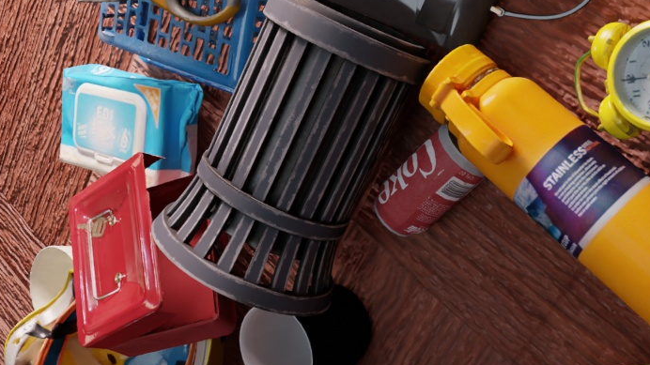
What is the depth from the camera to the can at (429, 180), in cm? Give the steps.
Edge pixels: (385, 227), (462, 154)
Physical span parallel to the image plane ≈ 8.7 cm
Span in the image = √((462 − 385)² + (227 − 154)²) = 106 px
Focal length ≈ 860 px
Depth = focal length × physical span / span in the image = 860 × 8.7 / 106 = 70.6 cm
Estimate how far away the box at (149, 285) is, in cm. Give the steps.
Edge pixels: (141, 153), (141, 354)
Physical span parallel to the image plane ≈ 19.2 cm
Span in the image = 354 − 153 = 201 px
Depth = focal length × physical span / span in the image = 860 × 19.2 / 201 = 82.1 cm
